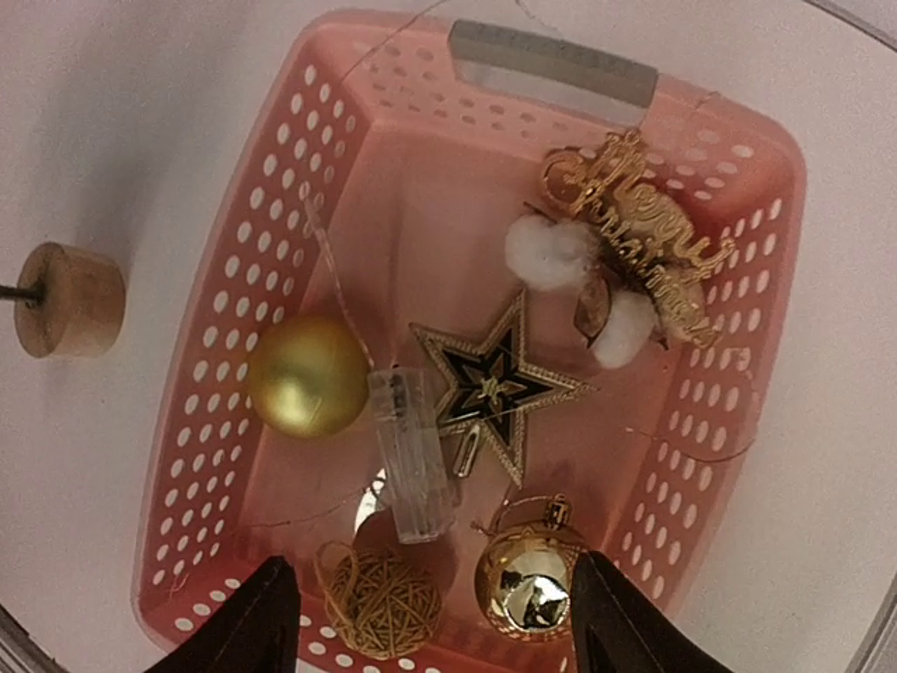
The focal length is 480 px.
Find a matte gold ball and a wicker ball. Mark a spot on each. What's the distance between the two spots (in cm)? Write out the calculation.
Matte gold ball: pixel (307, 377), depth ≈ 19.6 cm
Wicker ball: pixel (380, 603), depth ≈ 18.5 cm
Gap in the image plane ≈ 10.2 cm
Depth gap = 19.6 - 18.5 = 1.1 cm
Distance = √(gap in the image plane² + depth gap²) = √(10.2² + 1.1²) = 10.3 cm
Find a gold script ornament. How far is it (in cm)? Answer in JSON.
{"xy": [648, 232], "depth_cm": 19.6}
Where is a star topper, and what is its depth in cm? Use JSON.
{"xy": [494, 386], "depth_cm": 22.6}
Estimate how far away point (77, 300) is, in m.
0.233
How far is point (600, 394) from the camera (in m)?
0.221
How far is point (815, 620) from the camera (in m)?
0.195
